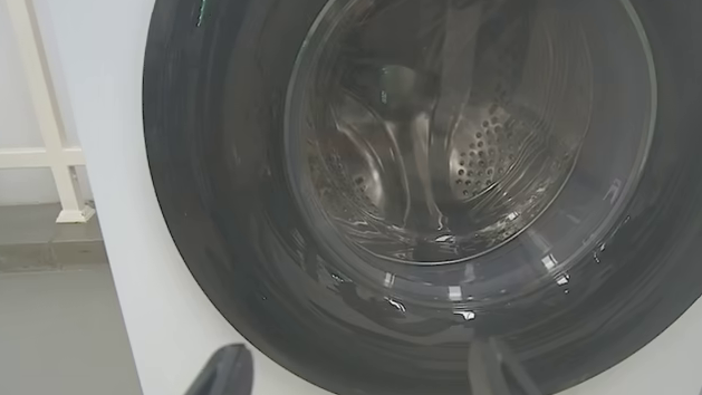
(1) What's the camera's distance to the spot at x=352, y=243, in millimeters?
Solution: Roughly 466 millimeters from the viewpoint.
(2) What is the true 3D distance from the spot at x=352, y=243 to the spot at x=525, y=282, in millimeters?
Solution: 160 millimeters or so.
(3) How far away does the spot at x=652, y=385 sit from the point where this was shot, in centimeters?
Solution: Depth: 55.0 centimeters.
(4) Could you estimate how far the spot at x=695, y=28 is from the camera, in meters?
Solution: Its depth is about 0.381 meters.
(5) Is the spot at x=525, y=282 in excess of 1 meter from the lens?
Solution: No
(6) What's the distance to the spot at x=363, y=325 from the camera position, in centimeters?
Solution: Somewhere near 45.2 centimeters.
